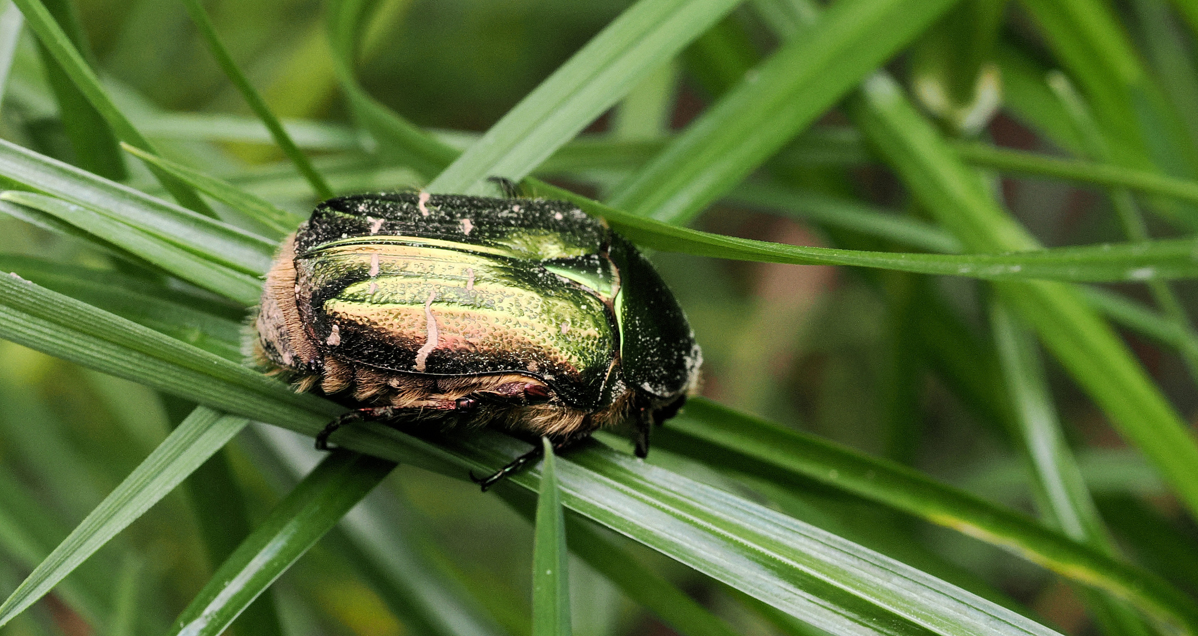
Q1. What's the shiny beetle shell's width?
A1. 0.009 m

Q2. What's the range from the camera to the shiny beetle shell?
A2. 0.030 m

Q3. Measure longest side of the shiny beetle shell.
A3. 0.017 m

